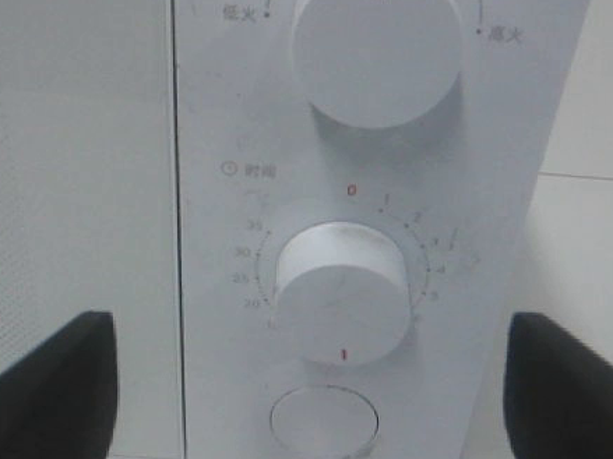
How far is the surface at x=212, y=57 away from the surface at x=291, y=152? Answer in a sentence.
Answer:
Between the surface at x=212, y=57 and the surface at x=291, y=152, the distance is 1.2in.
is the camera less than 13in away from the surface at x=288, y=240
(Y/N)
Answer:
Y
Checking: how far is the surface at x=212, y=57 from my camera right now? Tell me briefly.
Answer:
The surface at x=212, y=57 sits 6.5in from the camera.
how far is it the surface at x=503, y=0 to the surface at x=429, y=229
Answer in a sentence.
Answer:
distance from the surface at x=503, y=0 to the surface at x=429, y=229 is roughly 2.5in
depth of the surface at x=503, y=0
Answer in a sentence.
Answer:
Judging by eye, the surface at x=503, y=0 is 6.0in from the camera.
